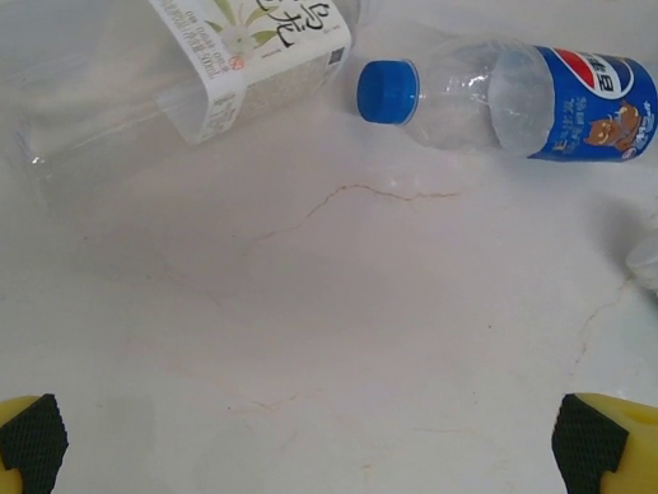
Along the gripper's pointing direction, would the white printed label at pixel (233, 37) lie beyond a 9 centimeters advance? Write 1 for yes and 0 for no. 1
Along the gripper's pointing direction, would the blue label at pixel (573, 120) lie beyond a 50 centimeters advance? Write 1 for yes and 0 for no. 0
to point at the white printed label at pixel (233, 37) how must the gripper move in left right and up down
In centimeters, please. Roughly is fine. Digits only. Use signs: + is right and down. (-3, -6)
Lateral offset direction of the blue label at pixel (573, 120) relative to the TCP: left or right? right
